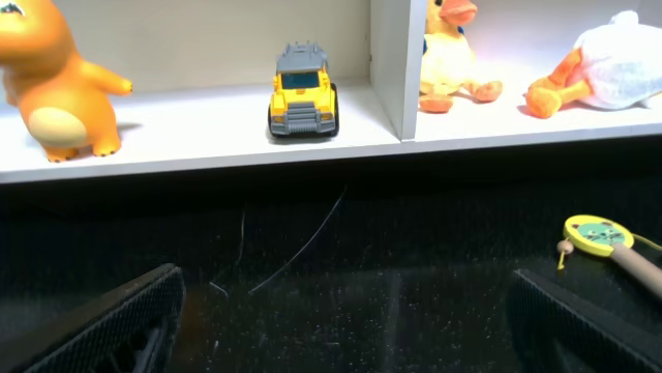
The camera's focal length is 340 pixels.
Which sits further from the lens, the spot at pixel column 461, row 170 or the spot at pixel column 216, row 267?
The spot at pixel column 461, row 170 is the farther one.

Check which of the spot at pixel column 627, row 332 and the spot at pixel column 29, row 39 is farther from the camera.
Farther: the spot at pixel column 29, row 39

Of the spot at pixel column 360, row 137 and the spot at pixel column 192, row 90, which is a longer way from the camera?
That would be the spot at pixel column 192, row 90.

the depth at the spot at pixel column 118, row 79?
30.7 centimeters or so.

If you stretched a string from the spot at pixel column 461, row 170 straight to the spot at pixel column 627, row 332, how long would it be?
It comes to 39.8 centimeters.

